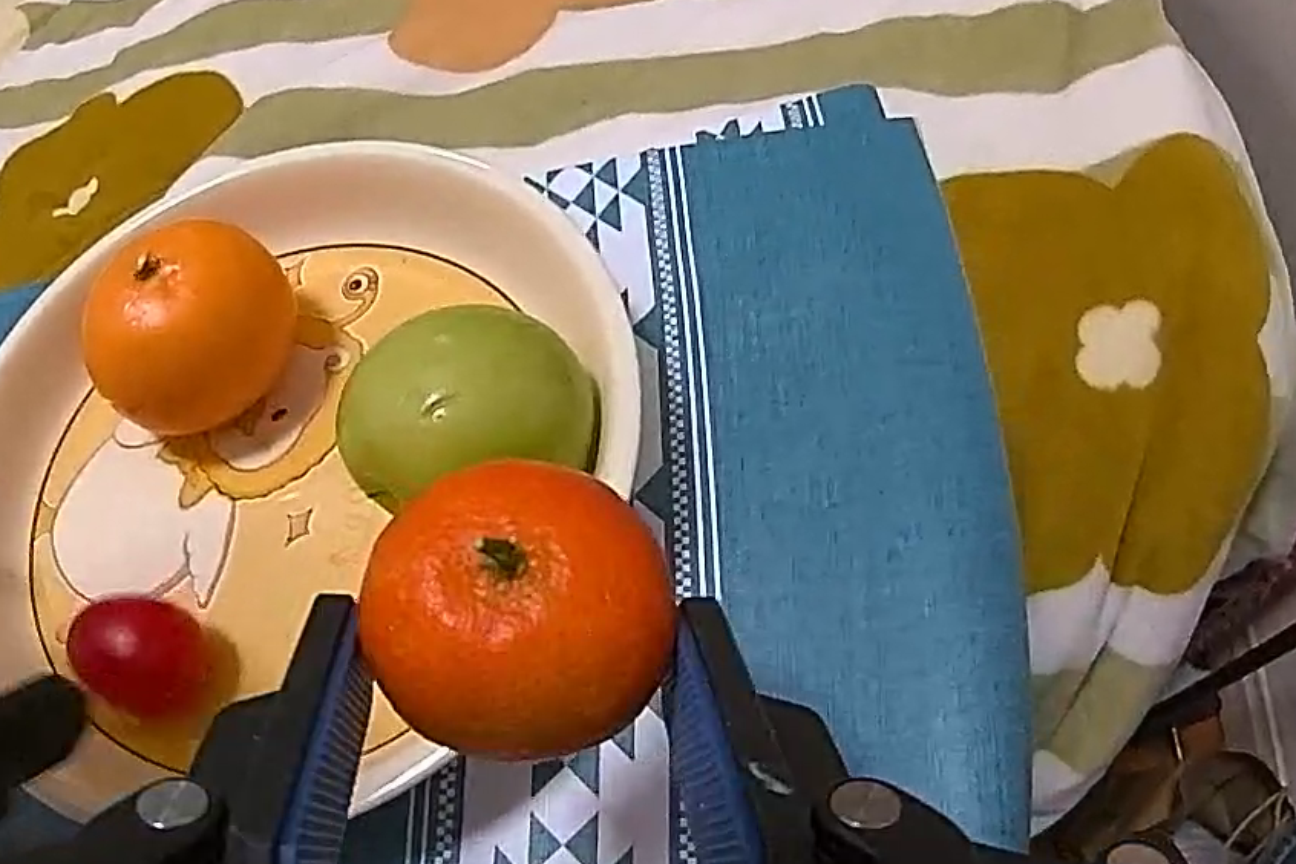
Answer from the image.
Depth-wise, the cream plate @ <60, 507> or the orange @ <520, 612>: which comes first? orange
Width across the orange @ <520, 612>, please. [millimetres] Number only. 37
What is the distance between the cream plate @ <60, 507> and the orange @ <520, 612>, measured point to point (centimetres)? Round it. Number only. 21
